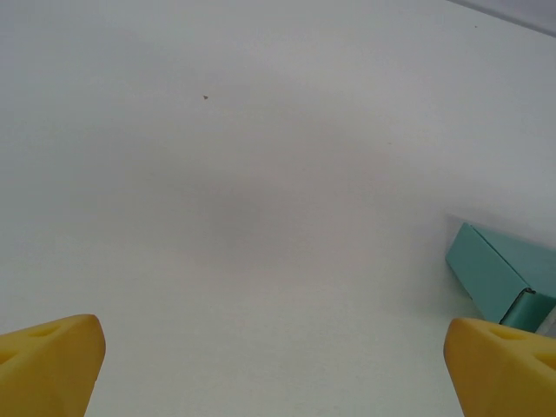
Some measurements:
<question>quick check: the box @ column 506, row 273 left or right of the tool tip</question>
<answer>That's right.</answer>
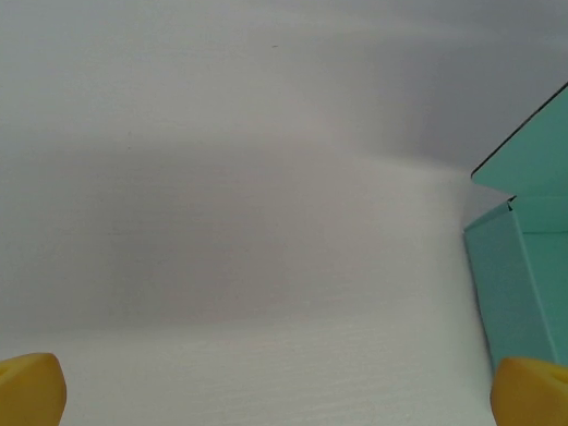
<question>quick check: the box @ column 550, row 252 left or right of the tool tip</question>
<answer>That's right.</answer>
